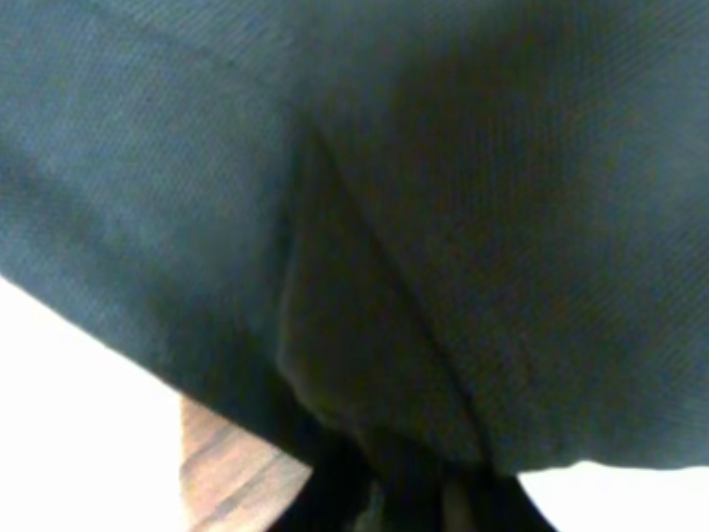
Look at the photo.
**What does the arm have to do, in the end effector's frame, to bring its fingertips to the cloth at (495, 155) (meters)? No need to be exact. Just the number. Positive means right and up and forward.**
[0.01, 0.04, 0.01]

